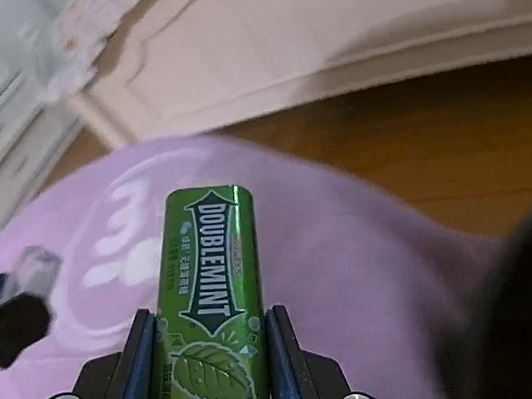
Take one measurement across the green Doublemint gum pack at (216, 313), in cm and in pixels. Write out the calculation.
True size: about 2.8 cm
Opposite edges: (156, 315), (263, 313)
Apparent size = sqrt((263 - 156)^2 + (315 - 313)^2) = 107 px
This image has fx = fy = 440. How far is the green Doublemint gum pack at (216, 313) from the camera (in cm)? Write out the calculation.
Depth = focal length * true size / apparent size = 440 * 2.8 / 107 = 11.5 cm
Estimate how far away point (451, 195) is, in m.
0.773
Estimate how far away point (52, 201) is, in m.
0.420
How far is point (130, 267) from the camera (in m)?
0.273
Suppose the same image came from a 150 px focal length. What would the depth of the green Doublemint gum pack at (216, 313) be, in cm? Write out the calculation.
Depth = focal length * true size / apparent size = 150 * 2.8 / 107 = 3.9 cm
